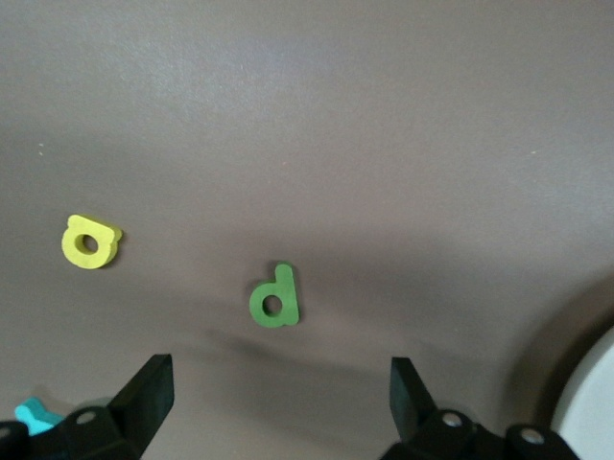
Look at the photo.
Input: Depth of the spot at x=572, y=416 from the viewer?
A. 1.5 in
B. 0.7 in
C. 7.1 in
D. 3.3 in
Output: C
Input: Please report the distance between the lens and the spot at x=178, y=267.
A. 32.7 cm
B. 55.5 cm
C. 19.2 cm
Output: C
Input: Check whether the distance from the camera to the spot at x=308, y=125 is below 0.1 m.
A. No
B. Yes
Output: A
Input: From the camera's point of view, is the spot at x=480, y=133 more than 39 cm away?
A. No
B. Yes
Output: A
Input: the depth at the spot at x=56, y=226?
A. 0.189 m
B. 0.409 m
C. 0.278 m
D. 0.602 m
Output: A
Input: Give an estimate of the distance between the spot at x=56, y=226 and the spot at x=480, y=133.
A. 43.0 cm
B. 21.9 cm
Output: B
